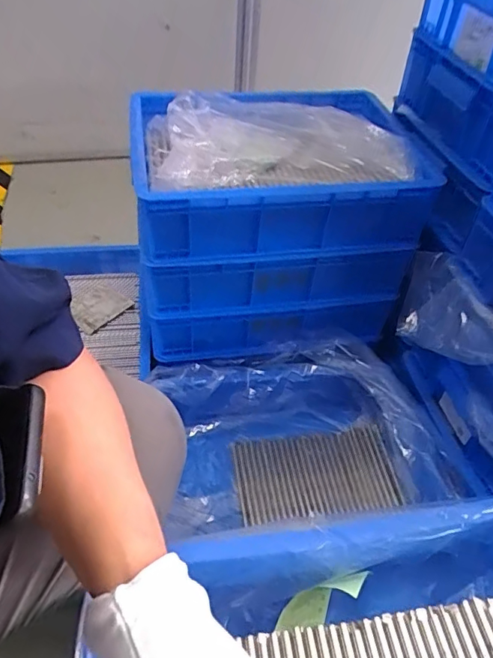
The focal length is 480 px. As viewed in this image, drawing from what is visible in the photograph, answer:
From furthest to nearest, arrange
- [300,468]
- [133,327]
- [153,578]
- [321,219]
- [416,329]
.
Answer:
[133,327], [300,468], [416,329], [321,219], [153,578]

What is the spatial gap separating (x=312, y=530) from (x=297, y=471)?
0.383m

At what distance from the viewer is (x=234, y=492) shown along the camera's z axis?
29.52 inches

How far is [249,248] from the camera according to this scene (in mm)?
650

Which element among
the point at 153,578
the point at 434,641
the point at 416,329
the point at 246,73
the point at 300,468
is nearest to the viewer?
the point at 153,578

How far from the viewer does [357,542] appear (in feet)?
1.343

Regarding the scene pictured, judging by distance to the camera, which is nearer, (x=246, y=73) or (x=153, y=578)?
(x=153, y=578)

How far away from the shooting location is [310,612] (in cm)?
45.8

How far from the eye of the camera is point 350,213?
629 millimetres

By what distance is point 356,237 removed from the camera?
0.664m

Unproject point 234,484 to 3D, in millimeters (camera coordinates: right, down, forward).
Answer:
(-20, 248, 758)

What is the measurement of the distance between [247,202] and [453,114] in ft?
1.115

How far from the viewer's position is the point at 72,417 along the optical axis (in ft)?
0.959

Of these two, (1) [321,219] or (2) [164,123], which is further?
(2) [164,123]

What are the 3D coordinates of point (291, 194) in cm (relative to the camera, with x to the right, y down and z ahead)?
(5.6, -16.7, 58.9)

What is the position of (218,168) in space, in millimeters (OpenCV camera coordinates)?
(-37, -209, 622)

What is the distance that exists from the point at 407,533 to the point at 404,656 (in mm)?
93

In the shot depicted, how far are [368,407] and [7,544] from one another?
24.69 inches

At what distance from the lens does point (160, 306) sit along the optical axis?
0.705m

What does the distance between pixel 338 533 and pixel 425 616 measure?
0.103 metres

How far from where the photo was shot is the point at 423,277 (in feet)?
2.394

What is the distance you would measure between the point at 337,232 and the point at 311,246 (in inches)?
1.56
